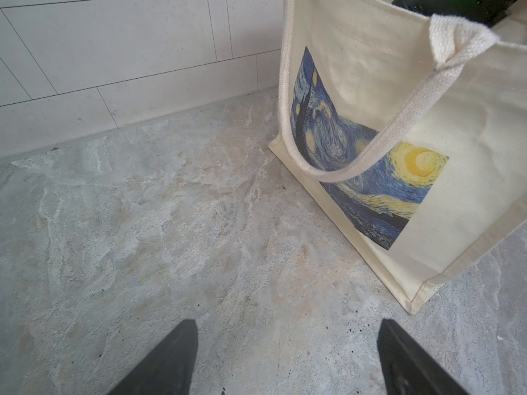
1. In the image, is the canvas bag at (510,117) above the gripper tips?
Yes.
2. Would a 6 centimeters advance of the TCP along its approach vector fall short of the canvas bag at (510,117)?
Yes
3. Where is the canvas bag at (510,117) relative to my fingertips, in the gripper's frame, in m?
Move 0.14 meters right, 0.06 meters up and 0.10 meters forward.
